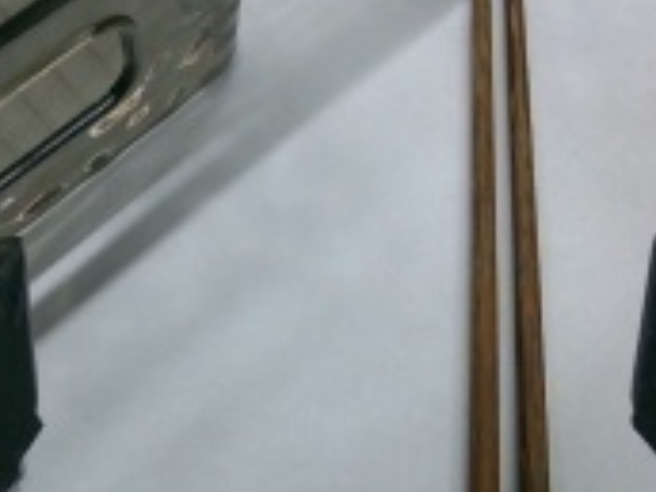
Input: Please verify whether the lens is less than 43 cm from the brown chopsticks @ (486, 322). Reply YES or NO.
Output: YES
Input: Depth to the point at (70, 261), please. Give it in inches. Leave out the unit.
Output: 7.4
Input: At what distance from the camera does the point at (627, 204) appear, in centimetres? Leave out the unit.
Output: 21.0
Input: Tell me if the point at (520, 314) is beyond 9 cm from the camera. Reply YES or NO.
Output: YES
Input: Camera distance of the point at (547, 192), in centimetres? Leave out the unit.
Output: 20.8
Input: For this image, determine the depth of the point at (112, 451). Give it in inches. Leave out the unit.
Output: 7.1
